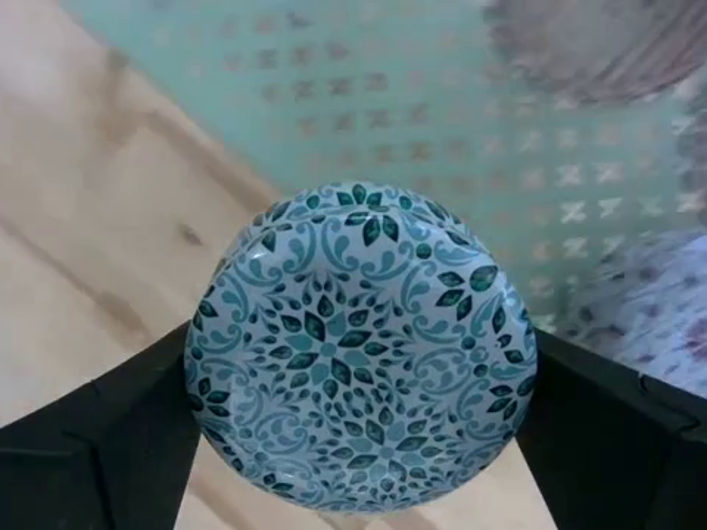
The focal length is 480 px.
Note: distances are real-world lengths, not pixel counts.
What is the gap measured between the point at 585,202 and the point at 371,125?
131mm

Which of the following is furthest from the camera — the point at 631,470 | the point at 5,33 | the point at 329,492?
the point at 5,33

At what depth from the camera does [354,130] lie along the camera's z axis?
28.6cm

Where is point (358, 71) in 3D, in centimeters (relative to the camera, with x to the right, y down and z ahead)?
(0.2, -11.4, 28.4)

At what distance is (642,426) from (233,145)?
0.865 ft

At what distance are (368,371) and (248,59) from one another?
9.94 inches

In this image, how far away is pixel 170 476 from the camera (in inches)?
3.14

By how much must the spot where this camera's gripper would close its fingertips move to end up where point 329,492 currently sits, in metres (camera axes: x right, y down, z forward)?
(-0.007, 0.026, -0.015)

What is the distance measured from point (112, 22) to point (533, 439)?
12.54 inches

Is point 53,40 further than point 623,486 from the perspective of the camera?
Yes

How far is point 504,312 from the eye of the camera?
8.3cm

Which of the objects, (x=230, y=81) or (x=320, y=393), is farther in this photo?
(x=230, y=81)

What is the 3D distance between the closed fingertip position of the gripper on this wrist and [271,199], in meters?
0.194

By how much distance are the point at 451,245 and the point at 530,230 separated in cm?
22.7

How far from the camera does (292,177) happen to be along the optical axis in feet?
0.941

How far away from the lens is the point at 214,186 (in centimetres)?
28.7

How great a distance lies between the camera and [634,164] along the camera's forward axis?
283mm

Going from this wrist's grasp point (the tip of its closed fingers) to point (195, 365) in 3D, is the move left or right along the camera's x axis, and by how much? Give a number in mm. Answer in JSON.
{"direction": "left", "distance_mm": 30}

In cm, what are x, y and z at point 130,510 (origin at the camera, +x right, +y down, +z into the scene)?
(-3.2, 3.5, 6.5)

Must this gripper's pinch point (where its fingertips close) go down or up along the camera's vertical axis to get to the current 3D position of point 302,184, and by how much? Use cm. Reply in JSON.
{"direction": "up", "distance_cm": 6.7}

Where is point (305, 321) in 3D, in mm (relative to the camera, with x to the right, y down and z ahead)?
(-8, 10, 81)

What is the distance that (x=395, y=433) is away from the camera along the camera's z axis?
90mm

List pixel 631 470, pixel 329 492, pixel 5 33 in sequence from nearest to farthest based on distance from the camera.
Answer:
pixel 631 470, pixel 329 492, pixel 5 33

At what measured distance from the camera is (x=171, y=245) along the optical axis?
289 millimetres

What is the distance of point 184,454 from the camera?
8.7 cm

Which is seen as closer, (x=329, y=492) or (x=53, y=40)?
(x=329, y=492)

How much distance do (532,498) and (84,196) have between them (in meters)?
0.334
